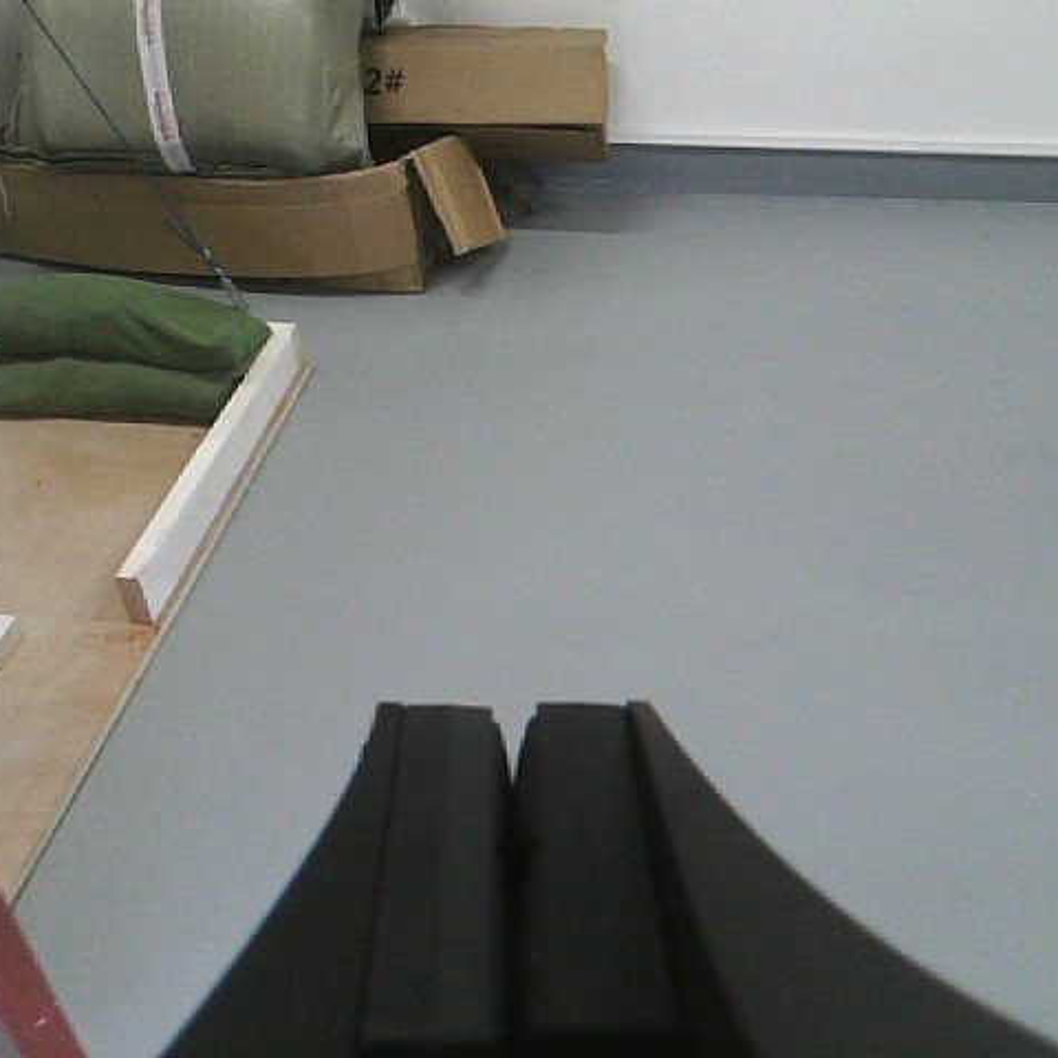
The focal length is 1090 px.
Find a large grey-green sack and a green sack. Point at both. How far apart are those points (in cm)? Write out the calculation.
Large grey-green sack: pixel (265, 71), depth ≈ 193.7 cm
Green sack: pixel (60, 314), depth ≈ 173.5 cm
Difference in the image plane ≈ 53.9 cm
Depth difference = 193.7 − 173.5 = 20.2 cm
Total distance = √(difference in the image plane² + depth difference²) = √(53.9² + 20.2²) = 57.6 cm
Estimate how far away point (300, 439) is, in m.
1.781
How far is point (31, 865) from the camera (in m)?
1.142
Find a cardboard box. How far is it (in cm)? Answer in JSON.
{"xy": [369, 230], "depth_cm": 208.3}
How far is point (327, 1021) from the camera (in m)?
0.092
